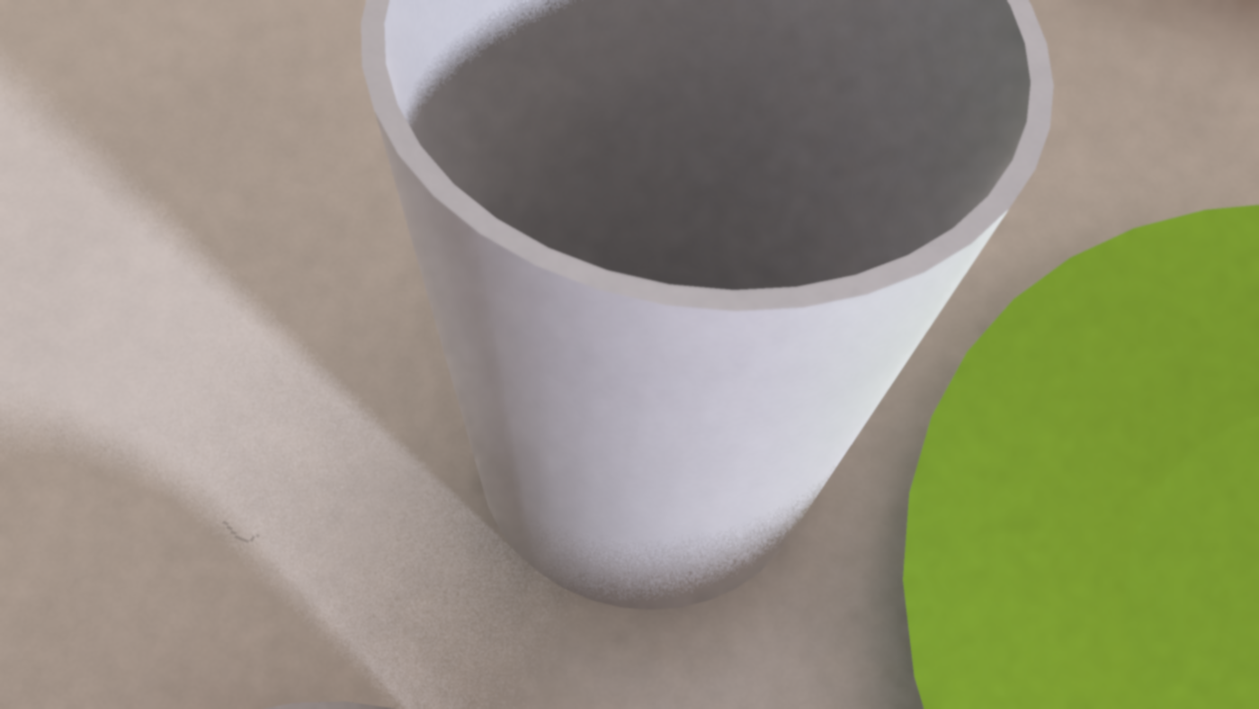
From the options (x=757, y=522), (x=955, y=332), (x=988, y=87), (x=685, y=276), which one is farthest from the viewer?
(x=955, y=332)

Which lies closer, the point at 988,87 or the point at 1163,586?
the point at 988,87

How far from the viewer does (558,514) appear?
0.230 metres

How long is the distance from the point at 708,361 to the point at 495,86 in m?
0.077

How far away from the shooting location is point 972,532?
258mm

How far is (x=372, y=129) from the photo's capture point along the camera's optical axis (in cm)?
32.2

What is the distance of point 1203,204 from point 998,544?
11.6 centimetres

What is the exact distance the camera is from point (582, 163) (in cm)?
25.5

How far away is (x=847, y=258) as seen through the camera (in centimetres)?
24.9

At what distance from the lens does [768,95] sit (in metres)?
0.244

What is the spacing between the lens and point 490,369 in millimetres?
200

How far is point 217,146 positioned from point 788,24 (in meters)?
0.143

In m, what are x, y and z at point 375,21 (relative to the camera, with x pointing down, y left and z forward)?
(-0.043, 0.033, 0.186)

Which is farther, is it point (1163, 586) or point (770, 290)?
point (1163, 586)

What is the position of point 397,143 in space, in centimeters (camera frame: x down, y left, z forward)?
(-2.6, 2.8, 17.4)

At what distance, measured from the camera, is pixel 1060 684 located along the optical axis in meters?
0.246

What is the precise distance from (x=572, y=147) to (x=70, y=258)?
0.115 meters
